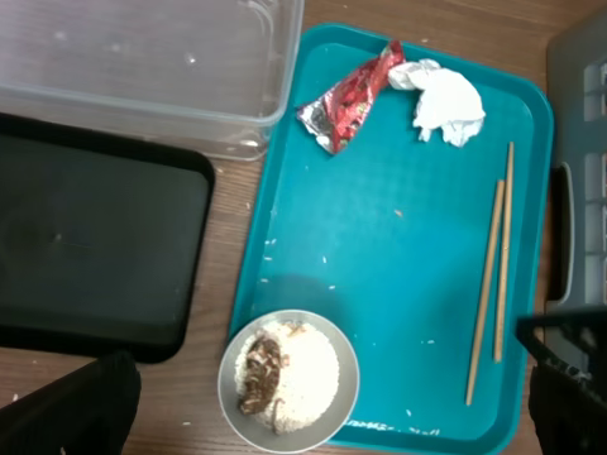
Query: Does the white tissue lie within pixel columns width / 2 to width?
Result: Yes
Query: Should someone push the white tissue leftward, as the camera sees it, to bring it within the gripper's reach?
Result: Yes
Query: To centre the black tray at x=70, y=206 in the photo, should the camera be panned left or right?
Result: Left
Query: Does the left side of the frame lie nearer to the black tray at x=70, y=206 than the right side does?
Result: Yes
